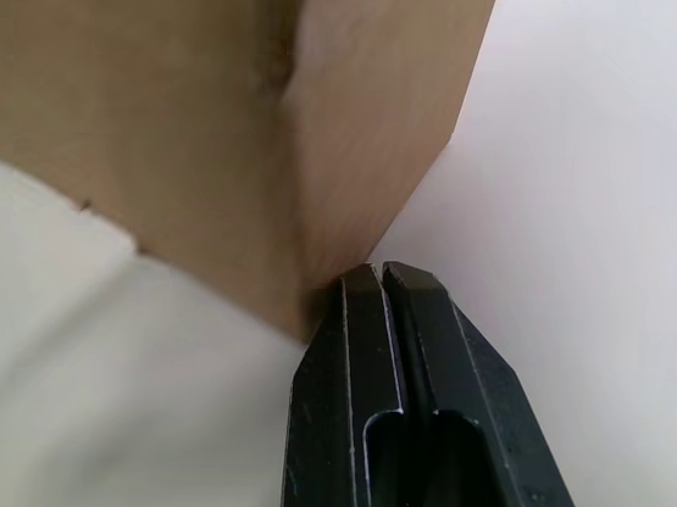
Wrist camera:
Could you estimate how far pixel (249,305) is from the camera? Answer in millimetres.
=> 92 millimetres
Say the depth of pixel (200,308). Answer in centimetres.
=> 9.8 centimetres
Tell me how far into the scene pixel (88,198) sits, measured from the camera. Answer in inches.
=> 3.9 inches
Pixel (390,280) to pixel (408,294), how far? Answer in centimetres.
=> 0.5 centimetres
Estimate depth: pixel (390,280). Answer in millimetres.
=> 77 millimetres
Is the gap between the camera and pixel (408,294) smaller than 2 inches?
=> no
